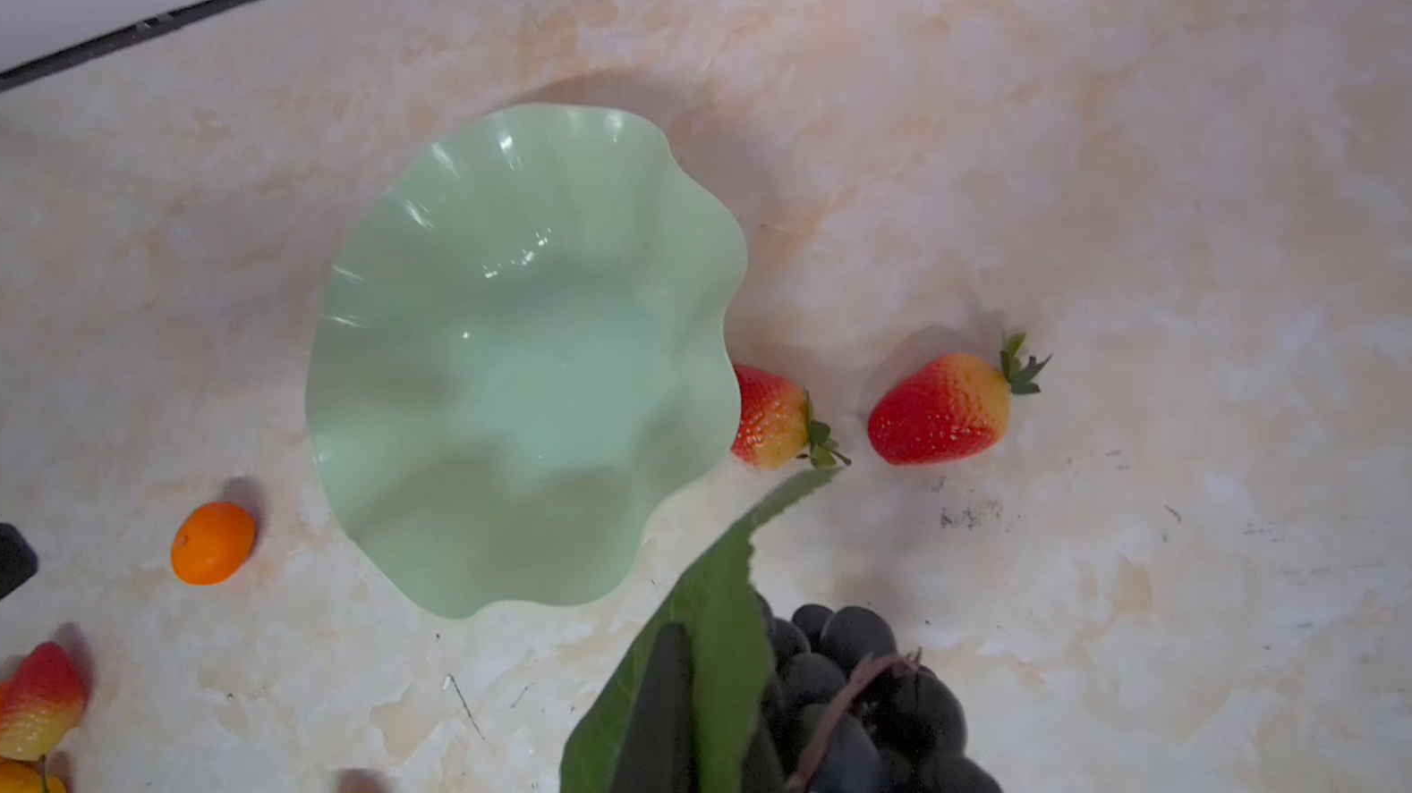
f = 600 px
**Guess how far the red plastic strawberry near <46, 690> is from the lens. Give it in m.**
That's 0.352 m.

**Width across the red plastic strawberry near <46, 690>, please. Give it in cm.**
It's about 4.1 cm across.

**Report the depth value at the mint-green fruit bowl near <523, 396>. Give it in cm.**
Looks like 33.9 cm.

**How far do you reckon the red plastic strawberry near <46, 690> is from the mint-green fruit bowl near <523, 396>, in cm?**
Just about 32.7 cm.

